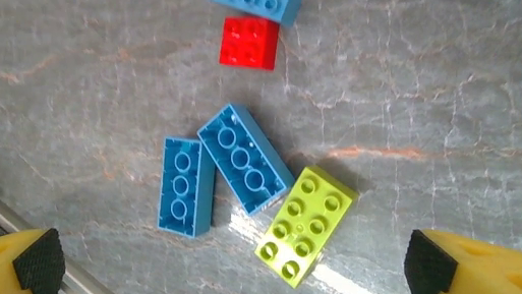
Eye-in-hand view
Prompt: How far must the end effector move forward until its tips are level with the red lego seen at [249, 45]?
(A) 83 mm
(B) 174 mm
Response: B

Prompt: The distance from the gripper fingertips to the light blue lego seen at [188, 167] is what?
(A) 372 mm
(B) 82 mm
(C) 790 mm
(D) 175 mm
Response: D

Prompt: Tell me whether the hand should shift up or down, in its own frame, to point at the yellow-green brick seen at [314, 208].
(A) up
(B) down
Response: B

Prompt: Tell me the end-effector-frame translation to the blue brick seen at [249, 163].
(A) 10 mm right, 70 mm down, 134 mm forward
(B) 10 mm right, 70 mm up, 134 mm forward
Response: A

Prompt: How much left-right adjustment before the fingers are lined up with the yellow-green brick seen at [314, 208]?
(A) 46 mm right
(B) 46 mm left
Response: A

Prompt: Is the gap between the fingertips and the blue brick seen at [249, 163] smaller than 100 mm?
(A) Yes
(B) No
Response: B

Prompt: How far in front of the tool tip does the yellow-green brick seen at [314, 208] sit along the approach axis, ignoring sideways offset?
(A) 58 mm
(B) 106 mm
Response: B

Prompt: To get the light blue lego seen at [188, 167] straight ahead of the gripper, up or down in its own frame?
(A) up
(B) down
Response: B

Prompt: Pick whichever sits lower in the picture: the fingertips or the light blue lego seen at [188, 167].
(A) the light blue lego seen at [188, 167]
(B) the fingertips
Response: B

